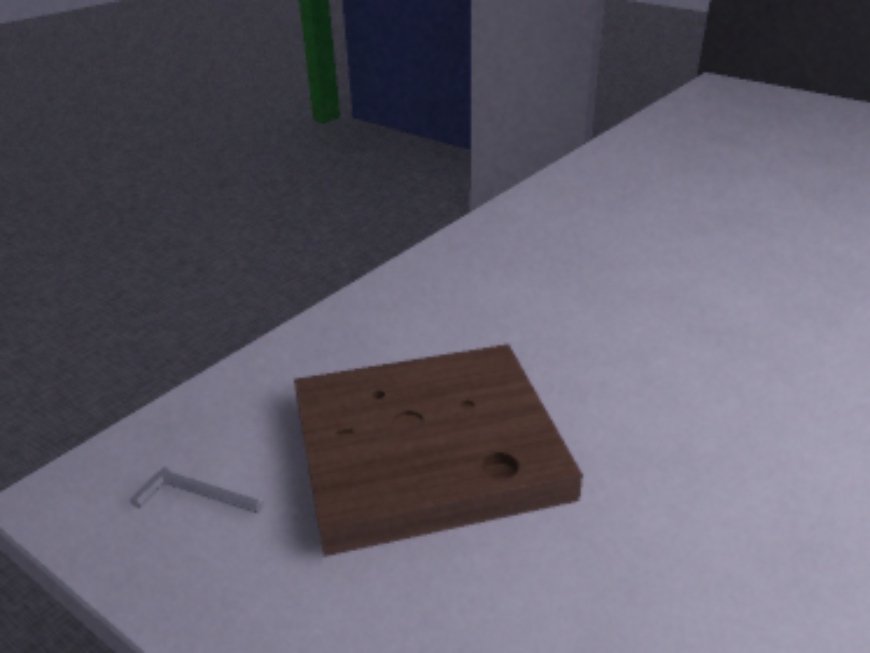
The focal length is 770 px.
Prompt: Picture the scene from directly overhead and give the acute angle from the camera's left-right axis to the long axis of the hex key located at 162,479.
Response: ~24 degrees.

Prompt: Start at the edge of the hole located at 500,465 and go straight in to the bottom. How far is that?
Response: ~0.9 cm.

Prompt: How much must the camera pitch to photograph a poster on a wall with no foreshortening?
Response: ~34 degrees.

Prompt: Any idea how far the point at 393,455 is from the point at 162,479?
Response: ~13.7 cm.

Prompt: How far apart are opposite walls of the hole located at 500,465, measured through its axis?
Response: ~2.1 cm.

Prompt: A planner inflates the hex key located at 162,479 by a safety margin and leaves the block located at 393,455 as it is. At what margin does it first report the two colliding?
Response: ~2.8 cm.

